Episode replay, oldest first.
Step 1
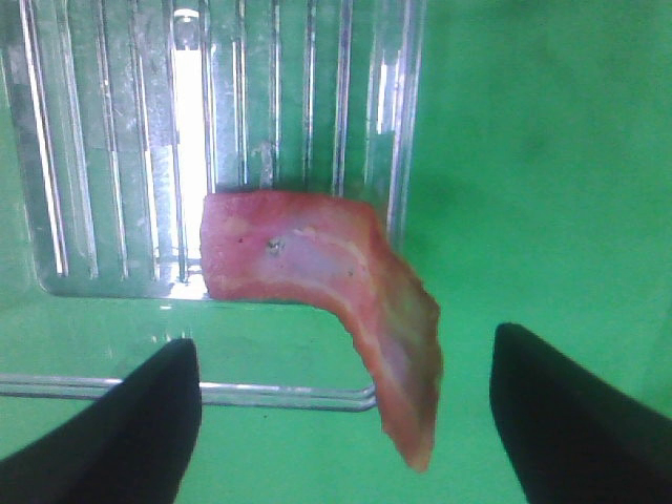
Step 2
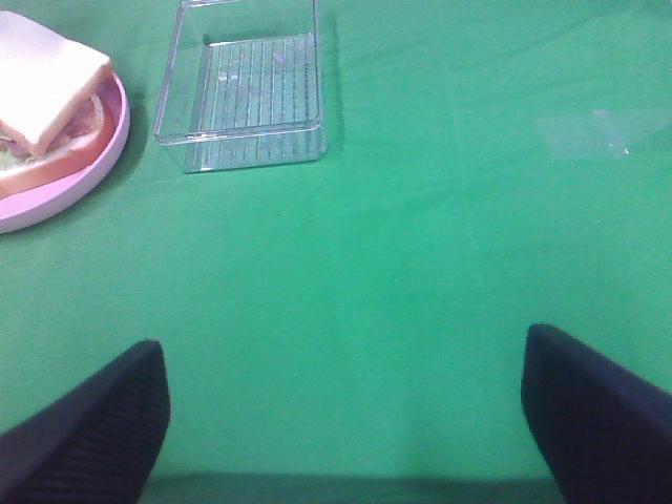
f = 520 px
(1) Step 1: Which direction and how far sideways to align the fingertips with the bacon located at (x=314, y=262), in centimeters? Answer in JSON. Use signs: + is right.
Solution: {"right_cm": -0.6}
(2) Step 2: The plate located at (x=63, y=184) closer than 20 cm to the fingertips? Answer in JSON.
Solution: {"value": false}
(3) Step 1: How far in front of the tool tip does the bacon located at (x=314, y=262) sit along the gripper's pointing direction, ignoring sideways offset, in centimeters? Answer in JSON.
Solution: {"value_cm": 6.7}
